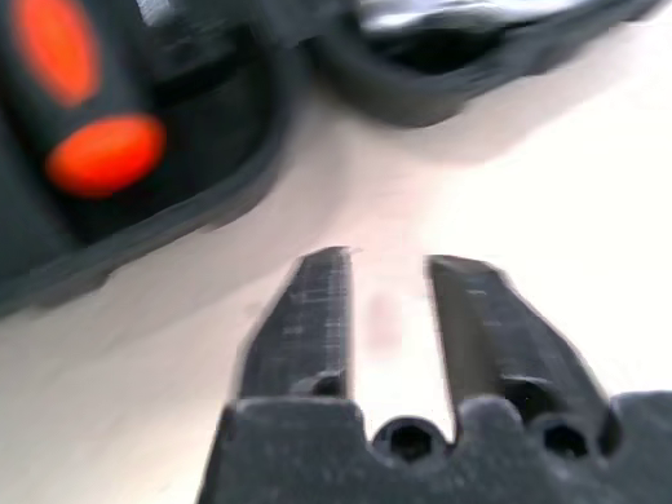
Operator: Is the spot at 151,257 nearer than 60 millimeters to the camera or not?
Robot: No.
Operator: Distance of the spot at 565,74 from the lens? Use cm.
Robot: 16 centimeters.
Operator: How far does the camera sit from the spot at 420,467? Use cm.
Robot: 5 centimeters.
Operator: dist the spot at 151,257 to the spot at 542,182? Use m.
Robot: 0.12 meters.
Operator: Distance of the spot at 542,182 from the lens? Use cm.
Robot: 16 centimeters.
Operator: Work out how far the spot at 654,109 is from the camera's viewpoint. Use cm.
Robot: 16 centimeters.
